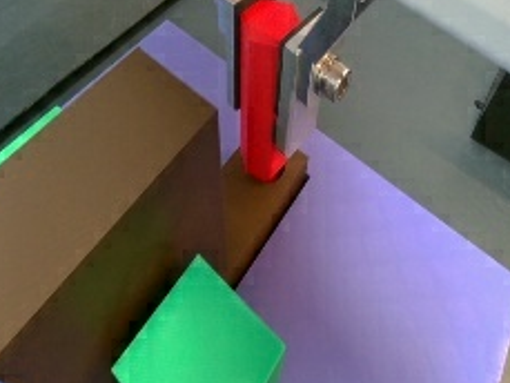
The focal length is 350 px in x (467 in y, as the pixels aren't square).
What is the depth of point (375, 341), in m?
0.14
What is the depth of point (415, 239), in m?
0.16
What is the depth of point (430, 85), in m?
0.29
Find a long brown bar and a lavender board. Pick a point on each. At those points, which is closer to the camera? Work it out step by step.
Long brown bar: pixel (103, 205), depth ≈ 7.4 cm
Lavender board: pixel (393, 272), depth ≈ 15.2 cm
Comparison: 7.4 < 15.2
Closer: long brown bar
